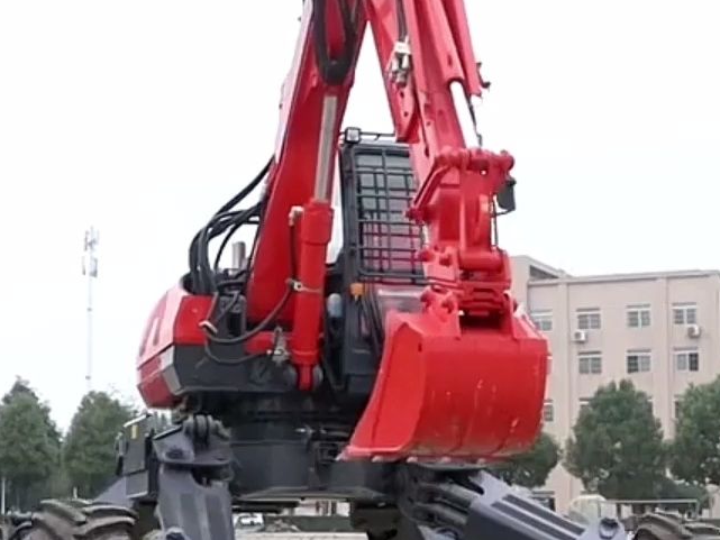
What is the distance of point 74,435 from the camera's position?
5376cm

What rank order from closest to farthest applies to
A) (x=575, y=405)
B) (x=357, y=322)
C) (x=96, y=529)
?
(x=96, y=529) → (x=357, y=322) → (x=575, y=405)

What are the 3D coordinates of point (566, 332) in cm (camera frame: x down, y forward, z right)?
(275, 7476, 902)

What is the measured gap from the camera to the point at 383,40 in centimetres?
979

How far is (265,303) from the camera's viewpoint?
11.0m

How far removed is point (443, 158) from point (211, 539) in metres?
2.79

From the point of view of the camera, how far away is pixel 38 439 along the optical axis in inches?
2164

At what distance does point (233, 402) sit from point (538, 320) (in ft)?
212

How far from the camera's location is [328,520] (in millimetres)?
43887

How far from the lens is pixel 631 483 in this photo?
2191 inches

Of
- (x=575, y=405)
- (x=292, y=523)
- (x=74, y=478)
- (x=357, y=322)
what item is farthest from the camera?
(x=575, y=405)

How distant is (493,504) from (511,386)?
159 centimetres

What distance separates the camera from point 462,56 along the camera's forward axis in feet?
30.3

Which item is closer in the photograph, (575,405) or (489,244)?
(489,244)

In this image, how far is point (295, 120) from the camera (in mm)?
10994

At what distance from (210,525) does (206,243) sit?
223cm

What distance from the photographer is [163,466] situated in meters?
10.2

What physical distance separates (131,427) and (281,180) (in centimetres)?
209

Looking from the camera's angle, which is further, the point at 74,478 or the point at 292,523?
the point at 74,478

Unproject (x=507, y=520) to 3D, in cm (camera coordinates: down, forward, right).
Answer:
(143, 973, 84)

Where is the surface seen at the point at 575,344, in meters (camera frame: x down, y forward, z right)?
(3.25, 74.97, 9.43)

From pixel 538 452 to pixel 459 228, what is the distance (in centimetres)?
4618

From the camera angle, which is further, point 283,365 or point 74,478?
point 74,478
